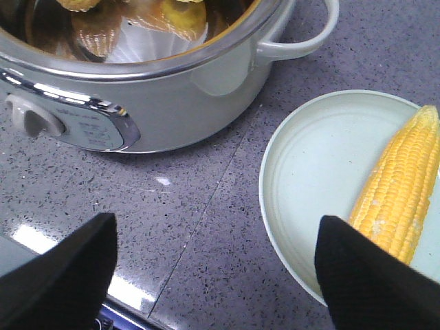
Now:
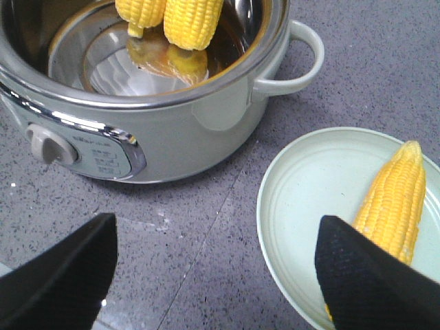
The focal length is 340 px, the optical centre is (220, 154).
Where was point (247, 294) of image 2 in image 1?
[249, 264]
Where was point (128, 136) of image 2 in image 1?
[118, 108]
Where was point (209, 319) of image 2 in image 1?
[209, 288]
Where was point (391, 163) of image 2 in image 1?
[405, 131]
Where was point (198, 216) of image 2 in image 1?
[198, 185]
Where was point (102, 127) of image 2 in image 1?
[89, 99]
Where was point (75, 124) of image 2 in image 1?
[60, 97]
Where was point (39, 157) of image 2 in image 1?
[22, 129]
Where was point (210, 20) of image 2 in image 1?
out of view
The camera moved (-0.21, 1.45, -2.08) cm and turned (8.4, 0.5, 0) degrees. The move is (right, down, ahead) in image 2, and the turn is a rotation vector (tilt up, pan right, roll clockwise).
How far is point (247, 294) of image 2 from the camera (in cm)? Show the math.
Match in image 1: (249, 264)
Lens distortion: small
Without the rotation = (249, 264) rotated by (-8.4, -0.5, 0) degrees = (248, 322)
Disparity in y = 322 - 294 = 28 px
Pixels from centre = 322 - 154 = 168 px
Depth = (focal length * move down - pixels from centre * move ahead) / disparity = (340 * 1.45 - 168 * (-2.08)) / 28 = (493 - (-349.44)) / 28 = 842.44 / 28 = 30.1 cm
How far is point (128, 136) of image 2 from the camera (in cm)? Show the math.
Match in image 1: (118, 108)
Lens distortion: small
Without the rotation = (118, 108) rotated by (-8.4, -0.5, 0) degrees = (116, 158)
Disparity in y = 158 - 136 = 22 px
Pixels from centre = 158 - 154 = 4 px
Depth = (focal length * move down - pixels from centre * move ahead) / disparity = (340 * 1.45 - 4 * (-2.08)) / 22 = (493 - (-8.32)) / 22 = 501.32 / 22 = 22.8 cm
